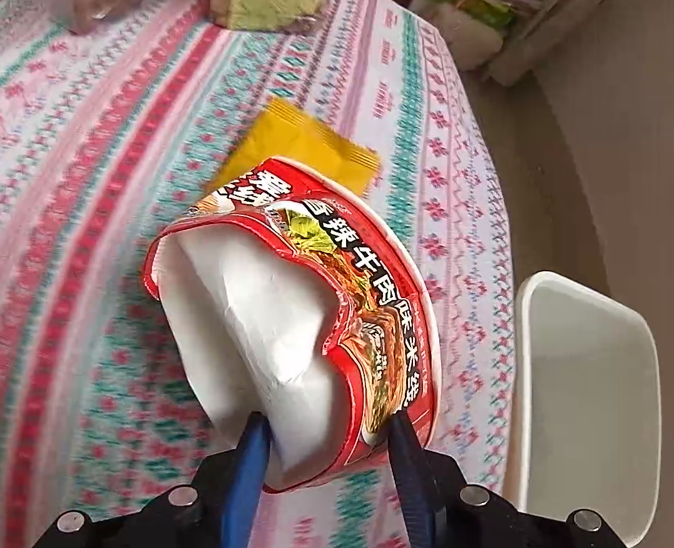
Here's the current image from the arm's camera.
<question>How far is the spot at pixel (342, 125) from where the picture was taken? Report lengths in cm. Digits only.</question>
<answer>24.1</answer>
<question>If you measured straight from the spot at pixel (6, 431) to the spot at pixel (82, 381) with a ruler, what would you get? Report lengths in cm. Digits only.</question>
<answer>5.0</answer>
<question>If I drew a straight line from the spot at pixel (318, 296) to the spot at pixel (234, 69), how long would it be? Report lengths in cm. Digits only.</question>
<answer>20.7</answer>
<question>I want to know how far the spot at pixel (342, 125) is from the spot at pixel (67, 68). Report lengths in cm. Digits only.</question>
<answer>20.9</answer>
